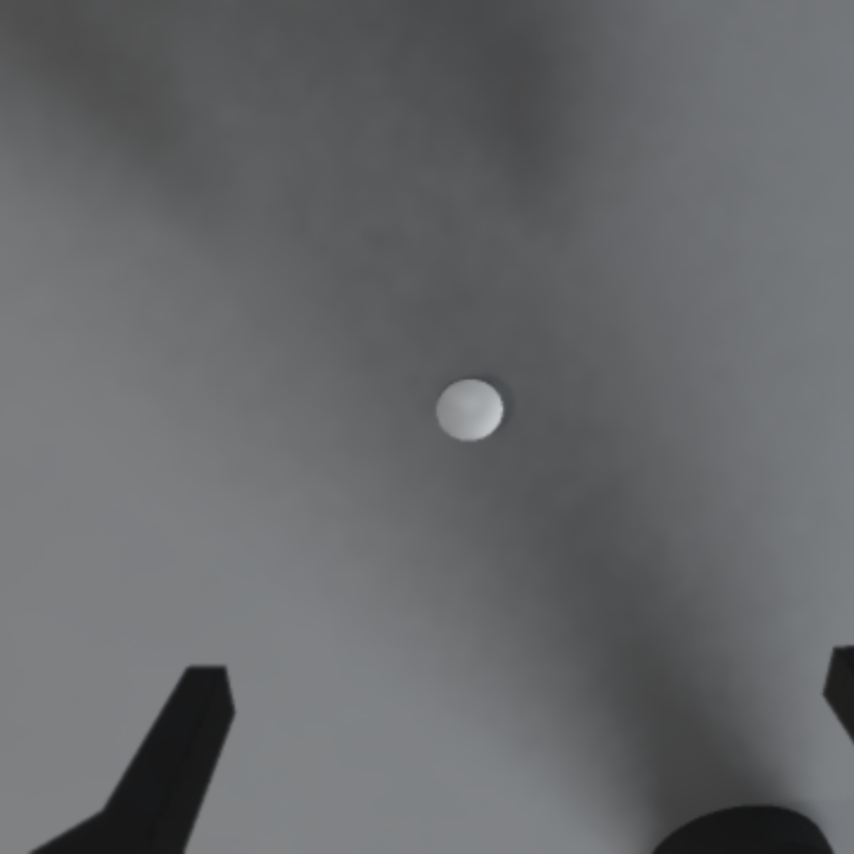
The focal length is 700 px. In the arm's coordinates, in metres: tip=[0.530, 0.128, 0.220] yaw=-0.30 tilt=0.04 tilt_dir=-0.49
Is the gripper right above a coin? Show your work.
Coin: pixel (468, 409)
Going straight down, the gripper lands at: (474, 401)
Gap right in the picture ≈ -0.002 m
Gap up in the picture ≈ -0.003 m
Picture right, in the arm's axes = (cos(yaw), sin(yaw)) = (cos(-0.30), sin(-0.30)) = (0.955, -0.296)
Picture up, in the arm's axes = (-sin(yaw), cos(yaw)) = (0.296, 0.955)
Move = gap right × picture right + gap up × picture up = -0.002 × (0.955, -0.296) + (-0.003) × (0.296, 0.955) = (-0.003, -0.002) m
Goal = tip + move = (0.530, 0.128) + (-0.003, -0.002) = (0.527, 0.126) m
Distance to move = √((-0.003)² + (-0.002)²) = 0.004 m
Lined up (within 0.02 m)? 0.004 < 0.02, so yes
